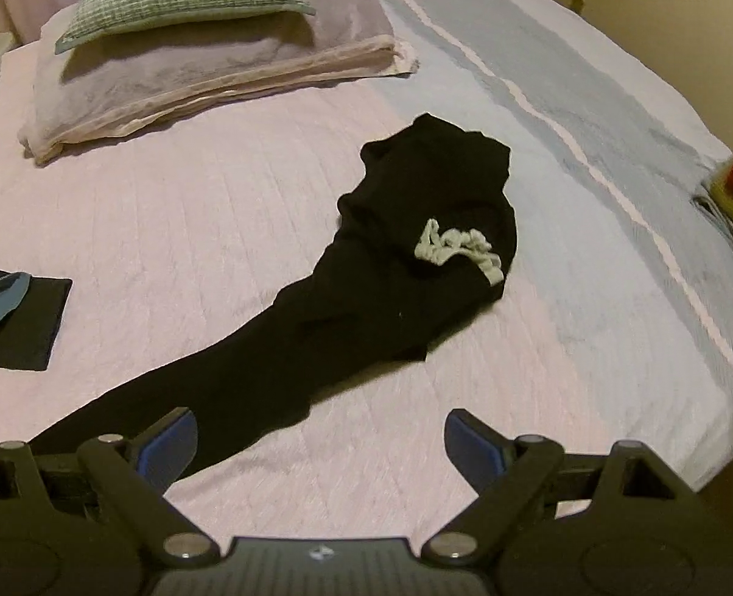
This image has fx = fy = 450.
depth of the black trousers at [333, 291] = 46.9 cm
distance to the point at [352, 188] minus distance to the point at [442, 375] = 14.8 cm
camera range to the point at [573, 369] = 48.2 cm
distant one of the point at [670, 55], the point at [424, 94] = the point at [670, 55]
line length the point at [352, 188] to the black trousers at [333, 291] = 20.6 cm
